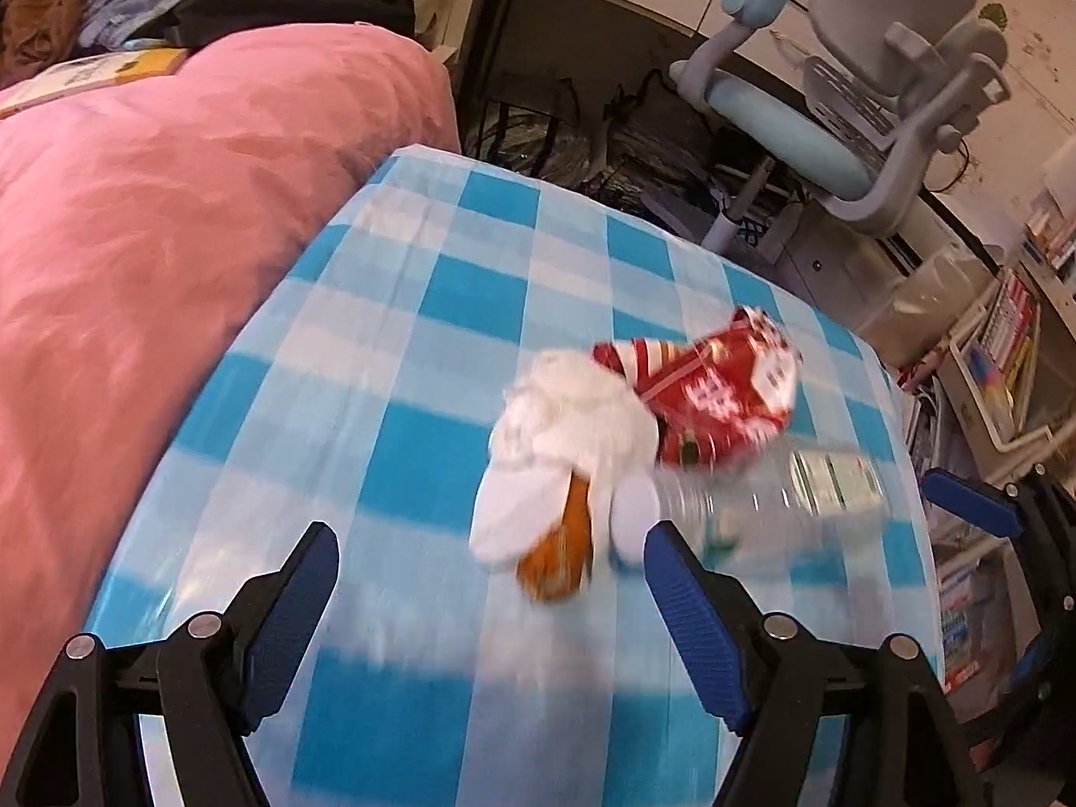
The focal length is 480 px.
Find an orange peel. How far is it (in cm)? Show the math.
Location: (558, 559)
Edges: (534, 599), (589, 508)
Apparent size = sqrt((589 - 534)^2 + (599 - 508)^2) = 106 px
Physical size ≈ 4.1 cm
Distance from the camera = focal length * physical size / apparent size = 480 * 4.1 / 106 = 18.6 cm
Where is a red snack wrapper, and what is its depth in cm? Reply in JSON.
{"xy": [717, 396], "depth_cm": 23.6}
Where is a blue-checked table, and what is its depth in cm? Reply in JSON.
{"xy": [414, 380], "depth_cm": 21.6}
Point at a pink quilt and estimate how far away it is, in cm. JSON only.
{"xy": [88, 303], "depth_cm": 15.3}
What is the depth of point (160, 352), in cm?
17.3
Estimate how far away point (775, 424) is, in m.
0.234
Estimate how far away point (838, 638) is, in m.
0.189
